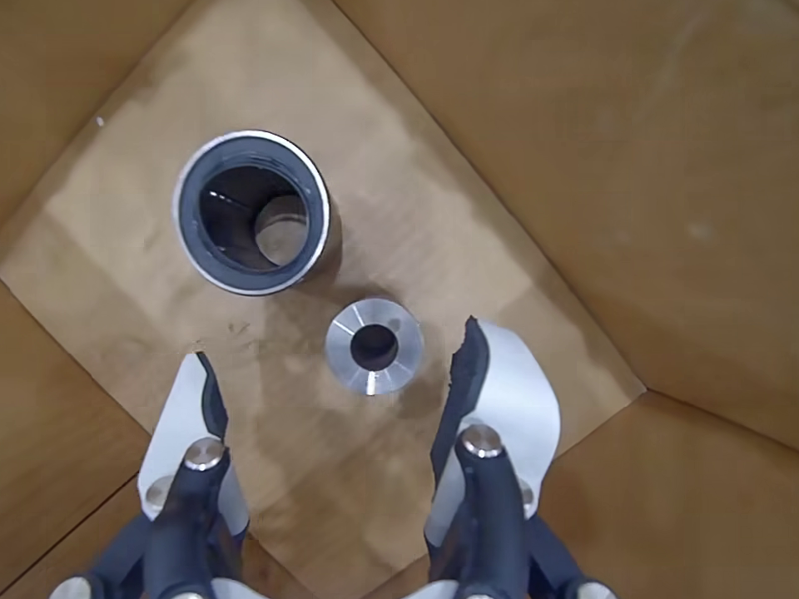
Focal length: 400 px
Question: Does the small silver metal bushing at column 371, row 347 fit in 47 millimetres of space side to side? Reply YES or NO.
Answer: YES.

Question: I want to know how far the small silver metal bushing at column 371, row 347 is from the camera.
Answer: 6.1 inches.

